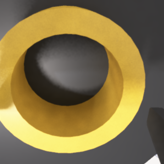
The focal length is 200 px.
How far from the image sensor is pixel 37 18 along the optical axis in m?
0.116

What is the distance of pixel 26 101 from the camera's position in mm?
160

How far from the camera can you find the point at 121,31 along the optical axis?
0.405 feet

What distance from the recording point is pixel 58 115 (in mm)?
176

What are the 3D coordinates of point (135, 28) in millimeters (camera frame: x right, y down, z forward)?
(45, -45, 172)

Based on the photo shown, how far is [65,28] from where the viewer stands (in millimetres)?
120

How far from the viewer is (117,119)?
5.79 inches

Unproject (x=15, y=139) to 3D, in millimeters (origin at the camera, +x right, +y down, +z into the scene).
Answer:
(-68, 59, 204)

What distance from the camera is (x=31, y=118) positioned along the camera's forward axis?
15.0 cm

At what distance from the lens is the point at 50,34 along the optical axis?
0.396 feet

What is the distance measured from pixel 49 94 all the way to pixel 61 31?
82 millimetres

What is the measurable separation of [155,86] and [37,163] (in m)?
0.147

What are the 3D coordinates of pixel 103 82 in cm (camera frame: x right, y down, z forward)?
(2.0, 0.0, 18.8)

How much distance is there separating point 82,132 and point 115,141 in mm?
76

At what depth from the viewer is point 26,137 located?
0.482 ft
